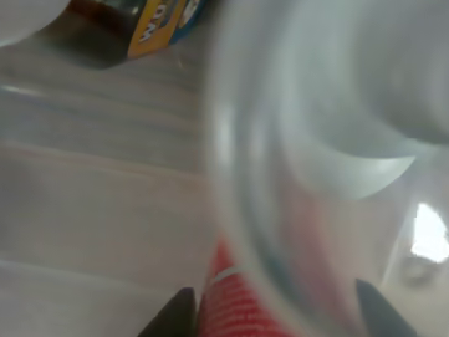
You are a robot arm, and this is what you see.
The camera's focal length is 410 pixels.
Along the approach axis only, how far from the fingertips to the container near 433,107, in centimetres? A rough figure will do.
9 cm.

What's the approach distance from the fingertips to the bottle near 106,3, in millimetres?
15 mm.

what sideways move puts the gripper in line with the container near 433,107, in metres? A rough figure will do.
0.07 m right.

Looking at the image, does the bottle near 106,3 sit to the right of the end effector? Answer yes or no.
No.

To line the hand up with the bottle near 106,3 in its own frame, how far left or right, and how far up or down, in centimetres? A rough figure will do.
3 cm left / 7 cm up.

